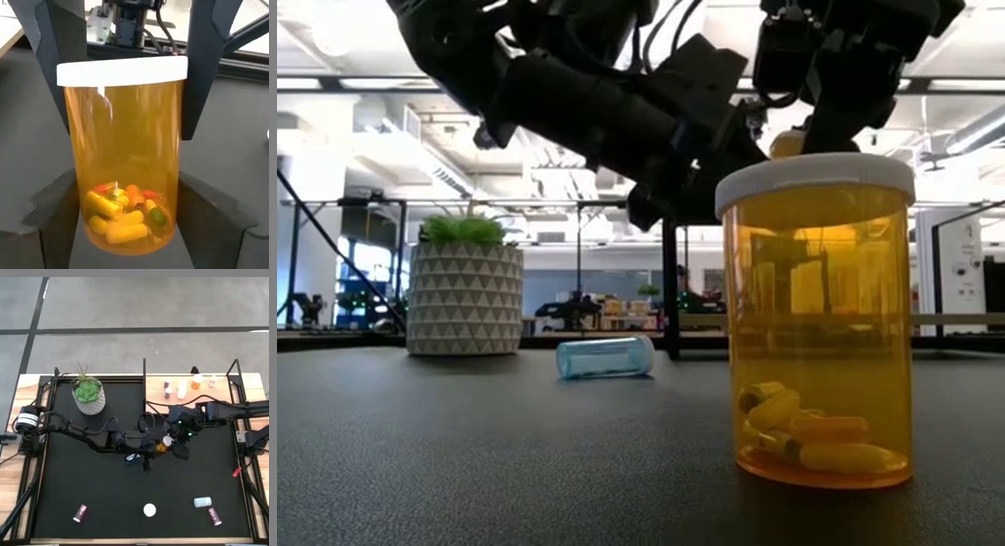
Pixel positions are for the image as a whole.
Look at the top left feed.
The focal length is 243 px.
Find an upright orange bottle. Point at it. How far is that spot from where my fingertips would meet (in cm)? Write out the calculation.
Where the fingertips would meet: pixel (126, 179), depth ≈ 11.0 cm
Upright orange bottle: pixel (128, 161), depth ≈ 7.8 cm
Forward = object depth − fingertip depth = 7.8 − 11.0 = -3.2 cm
Right of the fingertips ≈ -0.2 cm
Down from the fingertips ≈ -1.1 cm
Distance = √(forward² + right² + down²) = √((-3.2)² + (-0.2)² + (-1.1)²) = 3.4 cm
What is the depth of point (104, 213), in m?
0.082
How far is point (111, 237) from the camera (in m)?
0.082
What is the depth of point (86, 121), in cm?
7.8
